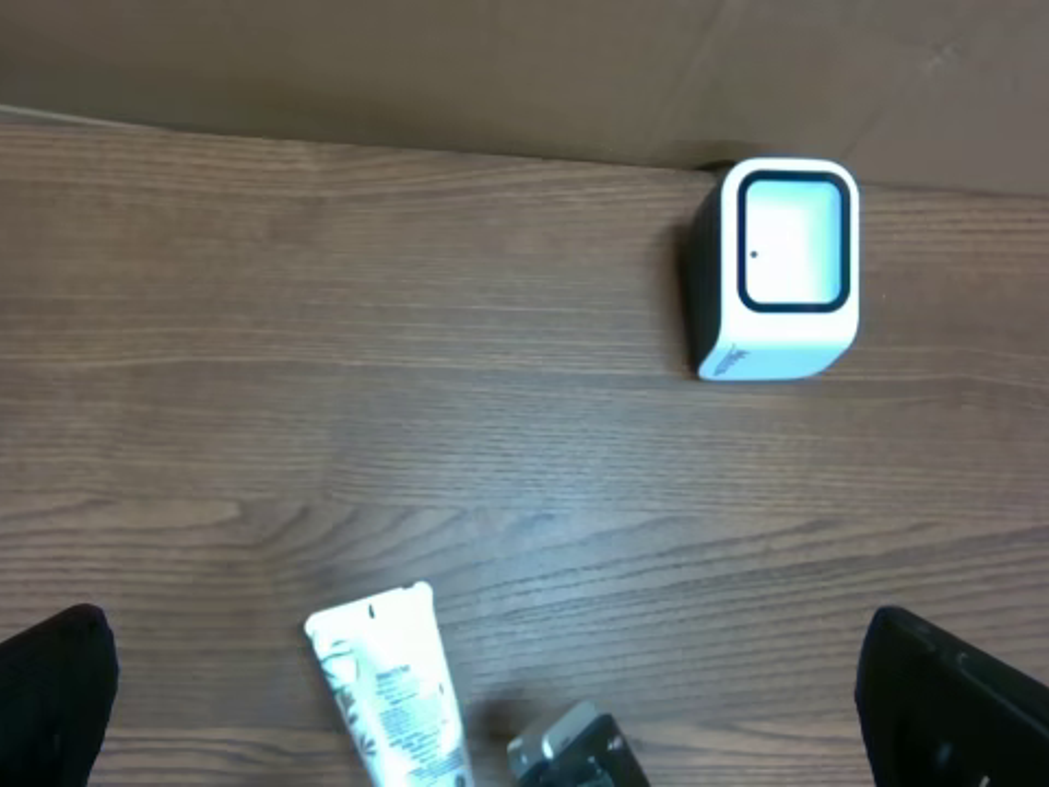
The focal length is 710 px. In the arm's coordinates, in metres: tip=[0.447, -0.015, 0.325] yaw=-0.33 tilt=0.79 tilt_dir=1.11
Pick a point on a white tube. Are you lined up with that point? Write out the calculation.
White tube: pixel (372, 635)
Where the gripper would land if lowered straight down: (402, 638)
Offset right in the picture ≈ -0.016 m
Offset up in the picture ≈ 0.002 m
Picture right, in the arm's axes = (cos(yaw), sin(yaw)) = (cos(-0.33), sin(-0.33)) = (0.946, -0.324)
Picture up, in the arm's axes = (-sin(yaw), cos(yaw)) = (0.324, 0.946)
Move = offset right × picture right + offset up × picture up = -0.016 × (0.946, -0.324) + 0.002 × (0.324, 0.946) = (-0.014, 0.007) m
Goal = tip + move = (0.447, -0.015) + (-0.014, 0.007) = (0.433, -0.008) m
Length of the move = √((-0.014)² + 0.007²) = 0.016 m
Lined up (within 0.02 m)? 0.016 < 0.02, so yes
